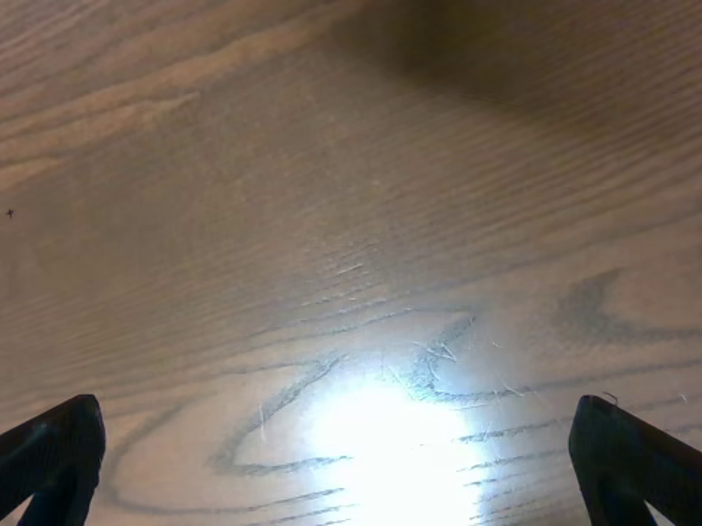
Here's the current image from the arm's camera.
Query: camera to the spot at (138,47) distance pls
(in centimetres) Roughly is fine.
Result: 29 cm
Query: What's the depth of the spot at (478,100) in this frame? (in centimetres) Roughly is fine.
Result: 26 cm
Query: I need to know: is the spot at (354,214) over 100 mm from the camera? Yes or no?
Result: yes
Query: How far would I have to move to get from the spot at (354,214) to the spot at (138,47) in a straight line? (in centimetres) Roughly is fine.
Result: 18 cm
